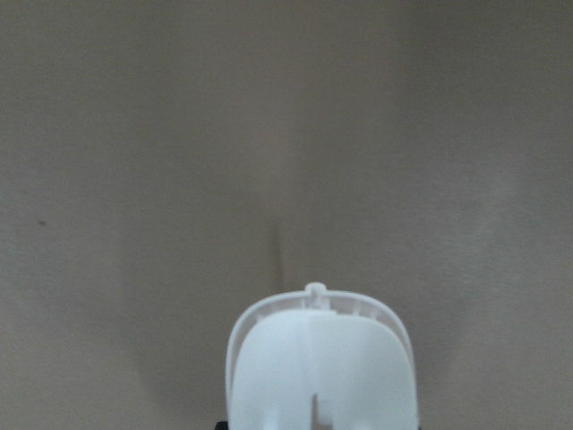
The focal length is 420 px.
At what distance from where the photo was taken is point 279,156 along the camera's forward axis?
0.479 feet

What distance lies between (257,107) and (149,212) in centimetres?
5.4

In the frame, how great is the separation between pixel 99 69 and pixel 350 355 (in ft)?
0.40

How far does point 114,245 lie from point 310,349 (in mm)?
81

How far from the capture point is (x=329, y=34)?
0.436ft

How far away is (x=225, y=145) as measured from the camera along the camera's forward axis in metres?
0.14

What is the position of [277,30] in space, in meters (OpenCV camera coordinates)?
(-0.003, -0.059, 0.132)

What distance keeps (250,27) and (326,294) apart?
10.4 cm

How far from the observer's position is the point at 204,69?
0.442 ft

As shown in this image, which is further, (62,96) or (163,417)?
(163,417)

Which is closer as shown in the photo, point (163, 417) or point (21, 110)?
point (21, 110)

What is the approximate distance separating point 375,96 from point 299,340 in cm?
8.5

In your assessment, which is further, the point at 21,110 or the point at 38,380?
the point at 38,380

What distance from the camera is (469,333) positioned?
0.18 meters

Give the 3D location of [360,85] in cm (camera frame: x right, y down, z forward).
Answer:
(2.5, -4.4, 13.9)

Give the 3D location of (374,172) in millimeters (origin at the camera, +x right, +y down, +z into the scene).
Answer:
(32, -16, 151)

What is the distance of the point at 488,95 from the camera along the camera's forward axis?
0.472 feet

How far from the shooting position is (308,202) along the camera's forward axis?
15.3cm

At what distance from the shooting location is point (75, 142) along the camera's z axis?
5.49 inches

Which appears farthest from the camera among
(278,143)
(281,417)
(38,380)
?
(38,380)

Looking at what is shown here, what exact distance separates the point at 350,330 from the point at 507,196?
0.261 ft

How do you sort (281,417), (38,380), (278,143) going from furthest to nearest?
(38,380)
(278,143)
(281,417)

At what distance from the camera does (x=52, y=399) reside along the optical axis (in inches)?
6.94
